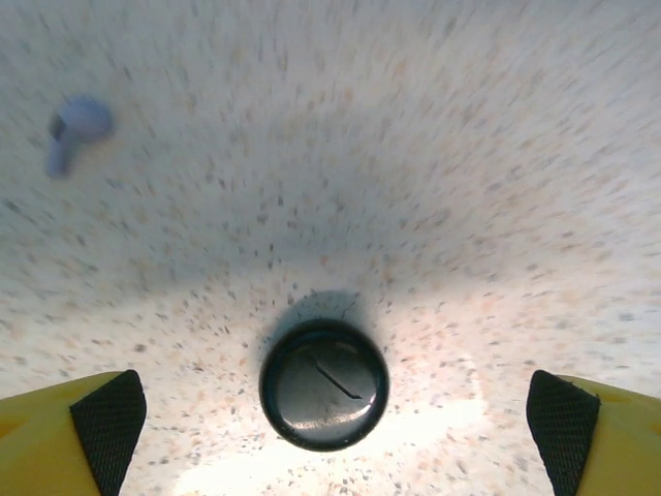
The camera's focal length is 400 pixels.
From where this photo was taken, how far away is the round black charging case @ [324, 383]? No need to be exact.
It's about 0.15 m away.

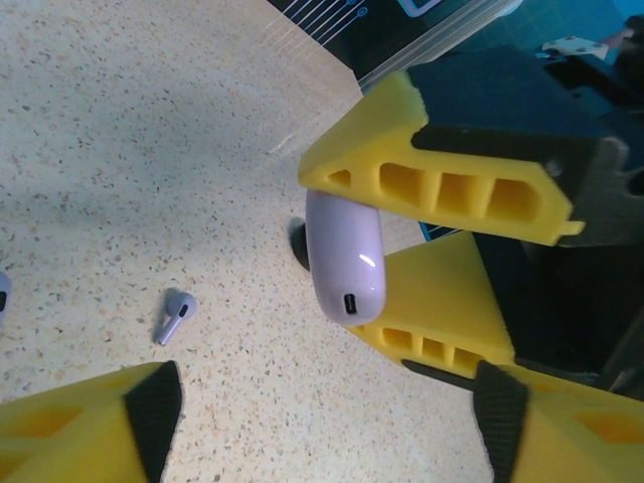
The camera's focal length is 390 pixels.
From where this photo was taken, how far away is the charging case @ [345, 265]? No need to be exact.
It's about 0.10 m away.

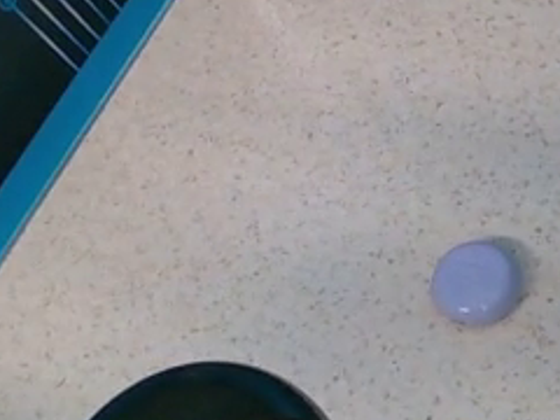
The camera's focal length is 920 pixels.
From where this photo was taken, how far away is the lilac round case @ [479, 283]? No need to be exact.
It's about 0.50 m away.

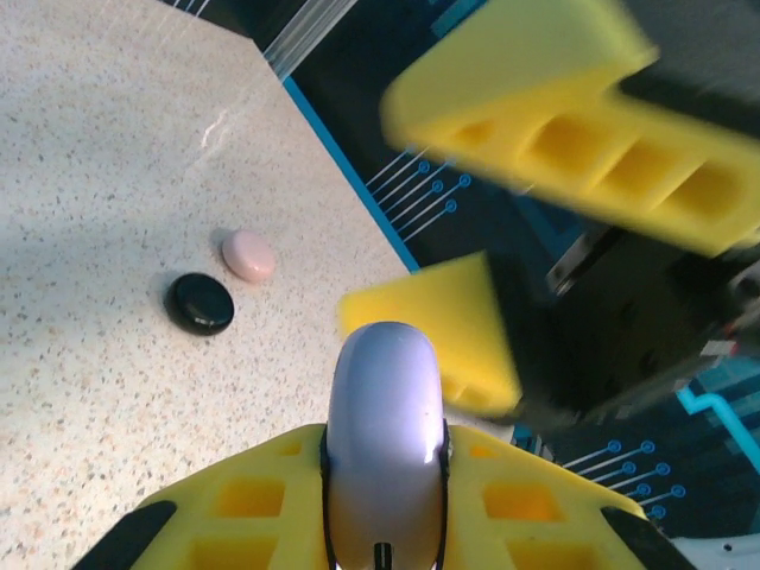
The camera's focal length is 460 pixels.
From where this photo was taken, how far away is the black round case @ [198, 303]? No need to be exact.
It's about 0.32 m away.

